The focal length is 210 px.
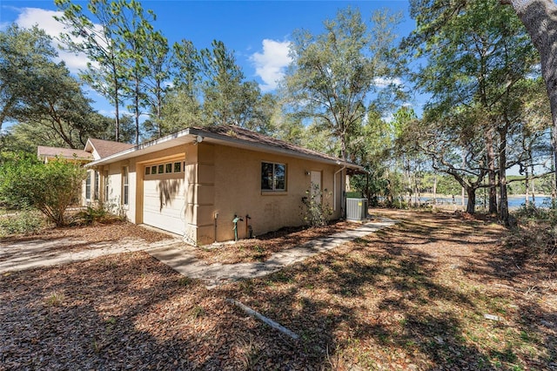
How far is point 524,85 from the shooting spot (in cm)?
850

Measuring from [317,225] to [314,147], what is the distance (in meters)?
11.6

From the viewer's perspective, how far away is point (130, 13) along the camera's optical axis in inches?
663

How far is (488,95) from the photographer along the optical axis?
32.1 feet

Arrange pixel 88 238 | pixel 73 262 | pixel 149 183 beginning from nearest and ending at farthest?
pixel 73 262
pixel 88 238
pixel 149 183

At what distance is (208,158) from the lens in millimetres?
5371

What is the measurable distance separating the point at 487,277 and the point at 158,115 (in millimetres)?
22425

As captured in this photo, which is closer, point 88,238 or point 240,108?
point 88,238

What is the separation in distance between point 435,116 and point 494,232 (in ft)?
19.6

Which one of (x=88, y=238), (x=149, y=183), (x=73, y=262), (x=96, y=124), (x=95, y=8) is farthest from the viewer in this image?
(x=96, y=124)

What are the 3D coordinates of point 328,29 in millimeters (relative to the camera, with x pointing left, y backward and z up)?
(-3163, -13492, 9874)

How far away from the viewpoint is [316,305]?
2891 mm

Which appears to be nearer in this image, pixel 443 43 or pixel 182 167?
pixel 182 167

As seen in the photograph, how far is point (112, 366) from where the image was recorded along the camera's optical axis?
1.84 m

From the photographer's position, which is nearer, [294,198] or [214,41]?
[294,198]

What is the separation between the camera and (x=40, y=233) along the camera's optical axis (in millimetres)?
6727

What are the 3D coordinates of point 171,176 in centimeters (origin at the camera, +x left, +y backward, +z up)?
(330, -661, 28)

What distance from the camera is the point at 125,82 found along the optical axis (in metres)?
18.5

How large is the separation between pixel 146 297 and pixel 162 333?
95 cm

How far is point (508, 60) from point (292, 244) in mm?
11631

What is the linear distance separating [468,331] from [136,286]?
448 cm

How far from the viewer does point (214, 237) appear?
5605 mm

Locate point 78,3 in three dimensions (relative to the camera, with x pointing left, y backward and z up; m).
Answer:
(14.14, -15.11, 12.91)
